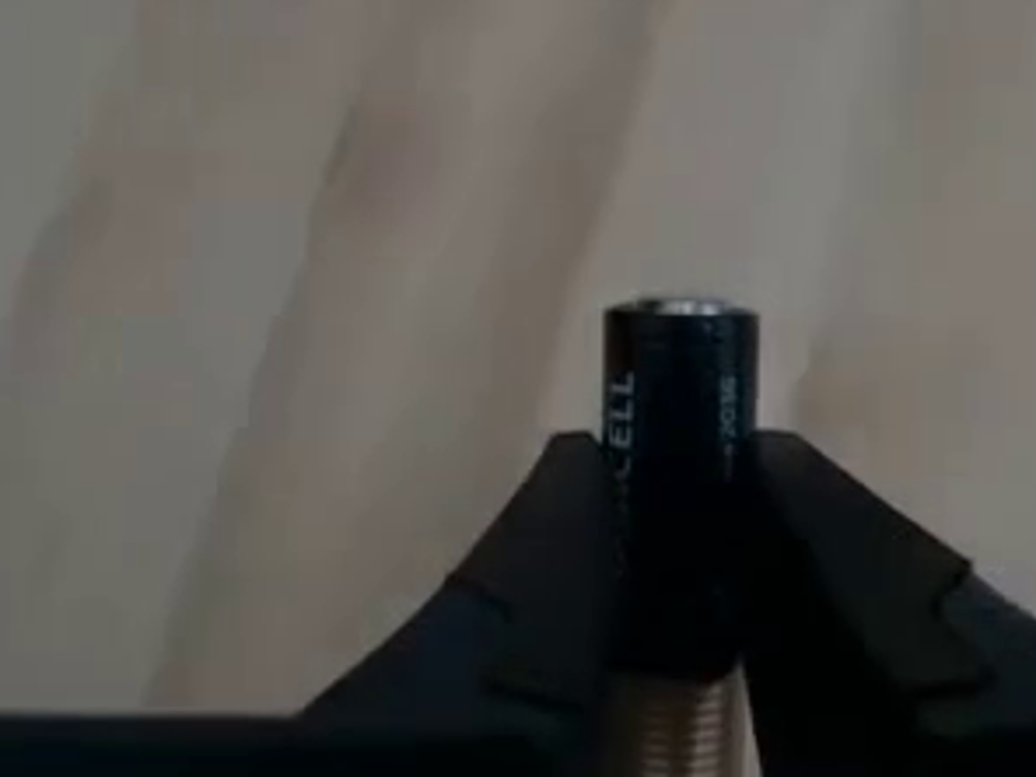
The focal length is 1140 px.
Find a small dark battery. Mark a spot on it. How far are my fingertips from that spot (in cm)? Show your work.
Where the fingertips would meet: at (648, 473), depth ≈ 10.9 cm
Small dark battery: at (680, 341), depth ≈ 9.6 cm
Ahead = object depth − fingertip depth = 9.6 − 10.9 = -1.3 cm
Right of the fingertips ≈ 0.1 cm
Down from the fingertips ≈ -1.3 cm
Straight-line distance = √(ahead² + right² + down²) = √((-1.3)² + 0.1² + (-1.3)²) = 1.8 cm
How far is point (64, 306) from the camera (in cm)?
19.4
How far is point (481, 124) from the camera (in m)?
0.20
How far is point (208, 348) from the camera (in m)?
0.19
